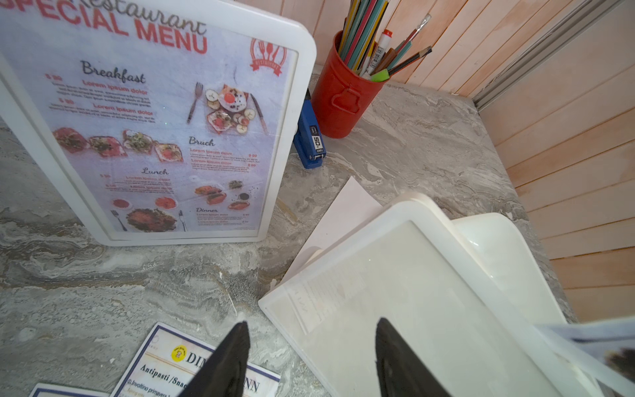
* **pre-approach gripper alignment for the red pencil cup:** 2 inches to the right, 3 inches up
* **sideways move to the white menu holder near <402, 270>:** 2 inches to the right
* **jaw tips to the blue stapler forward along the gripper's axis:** 10 inches
